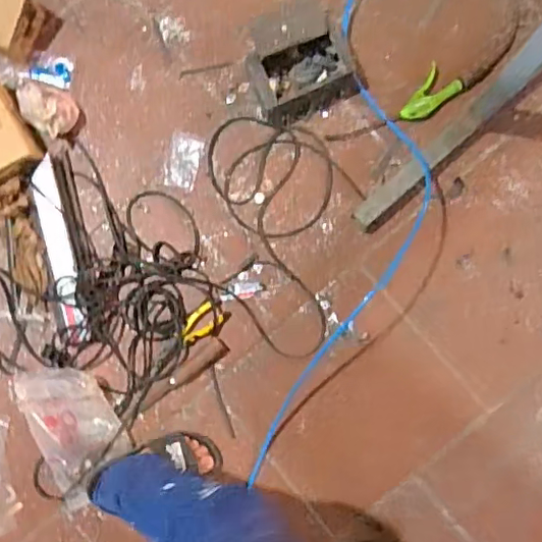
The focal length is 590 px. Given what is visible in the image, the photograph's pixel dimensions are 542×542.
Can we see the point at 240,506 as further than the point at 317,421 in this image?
No

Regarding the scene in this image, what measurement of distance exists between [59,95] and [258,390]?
72.6 centimetres

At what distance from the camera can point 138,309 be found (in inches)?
46.68

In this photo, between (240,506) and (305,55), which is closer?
(240,506)

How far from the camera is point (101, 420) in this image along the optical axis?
1.147 meters

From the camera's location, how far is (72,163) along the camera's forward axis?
1.215 m

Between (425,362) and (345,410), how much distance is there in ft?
0.611

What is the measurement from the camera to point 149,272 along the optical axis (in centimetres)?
119.8

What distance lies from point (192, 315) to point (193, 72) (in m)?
0.499

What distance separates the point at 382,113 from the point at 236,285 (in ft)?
1.489

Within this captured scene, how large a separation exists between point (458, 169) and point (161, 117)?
0.611m

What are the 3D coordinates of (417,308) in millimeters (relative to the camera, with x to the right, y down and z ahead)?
(290, 77, 1189)

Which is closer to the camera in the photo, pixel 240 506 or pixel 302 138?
pixel 240 506

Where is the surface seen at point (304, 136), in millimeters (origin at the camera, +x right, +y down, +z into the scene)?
(65, -269, 1229)

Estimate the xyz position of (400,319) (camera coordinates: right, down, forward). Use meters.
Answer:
(0.258, 0.099, 1.189)

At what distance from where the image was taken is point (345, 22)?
4.120 feet

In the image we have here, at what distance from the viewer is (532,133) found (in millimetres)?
1223

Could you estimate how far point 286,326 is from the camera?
1.197m

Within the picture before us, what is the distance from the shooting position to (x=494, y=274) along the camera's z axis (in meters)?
1.216

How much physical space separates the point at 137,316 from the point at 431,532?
0.741 meters

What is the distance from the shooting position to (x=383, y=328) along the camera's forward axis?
119.0cm
